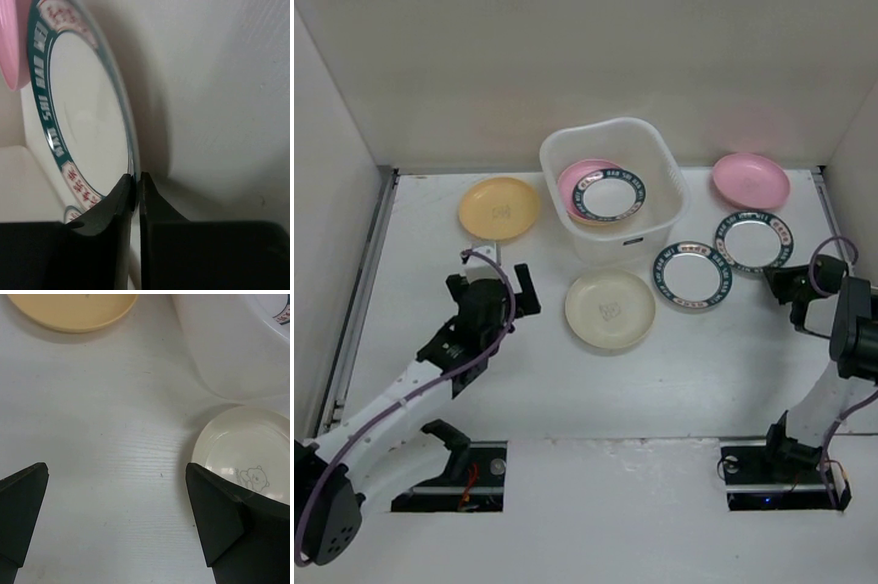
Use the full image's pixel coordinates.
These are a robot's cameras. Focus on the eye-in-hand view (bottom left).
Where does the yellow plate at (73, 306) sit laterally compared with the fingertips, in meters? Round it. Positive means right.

-0.07

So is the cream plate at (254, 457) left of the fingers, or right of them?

right

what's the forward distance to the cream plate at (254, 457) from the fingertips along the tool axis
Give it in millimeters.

104

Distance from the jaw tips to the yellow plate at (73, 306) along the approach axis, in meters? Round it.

0.29

